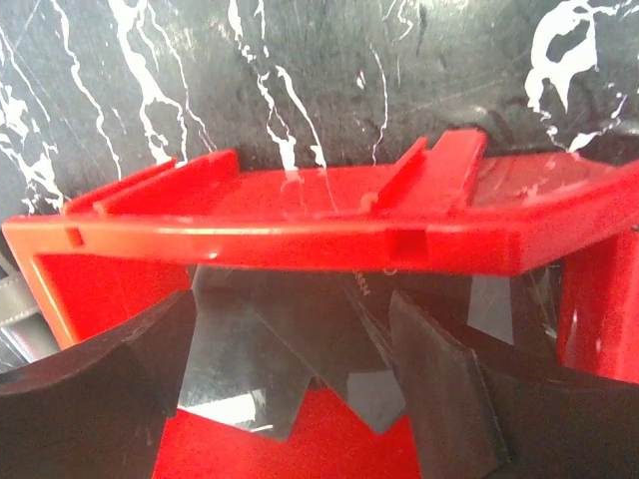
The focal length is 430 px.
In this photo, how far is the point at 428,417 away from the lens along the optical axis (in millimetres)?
114

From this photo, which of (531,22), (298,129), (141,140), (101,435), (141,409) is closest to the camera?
(101,435)

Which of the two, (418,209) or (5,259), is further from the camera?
(5,259)

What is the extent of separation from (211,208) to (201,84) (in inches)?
2.61

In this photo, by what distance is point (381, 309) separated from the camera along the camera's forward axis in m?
0.147

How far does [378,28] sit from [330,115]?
1.24 inches

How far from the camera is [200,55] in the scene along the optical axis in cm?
16.3

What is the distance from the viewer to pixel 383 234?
73 mm

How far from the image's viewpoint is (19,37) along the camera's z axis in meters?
0.195

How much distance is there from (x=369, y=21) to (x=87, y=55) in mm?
127

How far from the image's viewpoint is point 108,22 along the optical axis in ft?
0.564

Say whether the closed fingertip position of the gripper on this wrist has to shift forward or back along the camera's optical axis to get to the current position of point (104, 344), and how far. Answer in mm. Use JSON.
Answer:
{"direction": "back", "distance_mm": 56}

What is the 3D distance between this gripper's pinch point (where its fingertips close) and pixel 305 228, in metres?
0.074

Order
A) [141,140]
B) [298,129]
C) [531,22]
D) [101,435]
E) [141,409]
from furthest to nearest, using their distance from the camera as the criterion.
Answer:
1. [141,140]
2. [298,129]
3. [531,22]
4. [141,409]
5. [101,435]

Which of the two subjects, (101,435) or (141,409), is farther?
(141,409)

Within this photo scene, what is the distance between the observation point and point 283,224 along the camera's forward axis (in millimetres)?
82

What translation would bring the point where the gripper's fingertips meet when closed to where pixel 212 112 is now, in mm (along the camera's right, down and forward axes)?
(-33, -71, 23)

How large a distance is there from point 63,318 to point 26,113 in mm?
141

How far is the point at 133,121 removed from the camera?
0.189 metres

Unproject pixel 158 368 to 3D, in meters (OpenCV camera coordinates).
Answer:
(-0.042, 0.034, 0.111)

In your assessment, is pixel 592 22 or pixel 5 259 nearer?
pixel 592 22

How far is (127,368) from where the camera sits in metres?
0.092

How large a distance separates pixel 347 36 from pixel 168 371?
0.117 metres

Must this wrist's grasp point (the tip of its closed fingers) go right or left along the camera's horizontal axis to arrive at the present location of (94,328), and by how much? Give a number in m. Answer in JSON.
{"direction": "left", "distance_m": 0.067}

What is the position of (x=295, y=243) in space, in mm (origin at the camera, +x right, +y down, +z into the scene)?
(-5, 1, 81)

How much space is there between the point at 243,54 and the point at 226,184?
47 millimetres

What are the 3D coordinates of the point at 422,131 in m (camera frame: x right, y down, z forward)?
(0.034, -0.035, 0.143)
